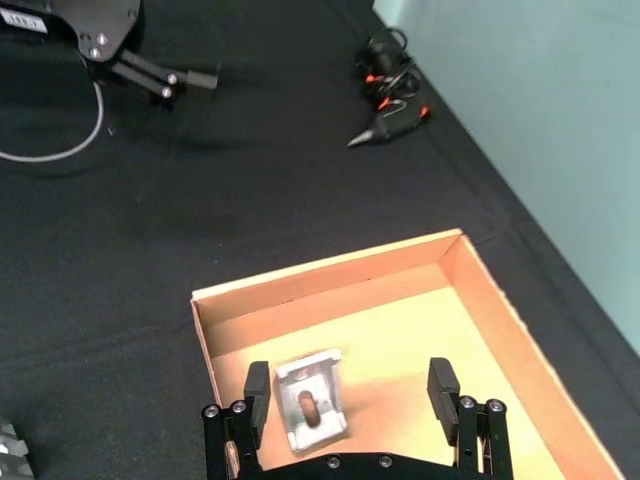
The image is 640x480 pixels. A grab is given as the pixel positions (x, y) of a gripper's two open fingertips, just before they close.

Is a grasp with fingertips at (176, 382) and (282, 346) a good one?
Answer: No

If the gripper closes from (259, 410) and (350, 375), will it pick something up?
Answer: Yes

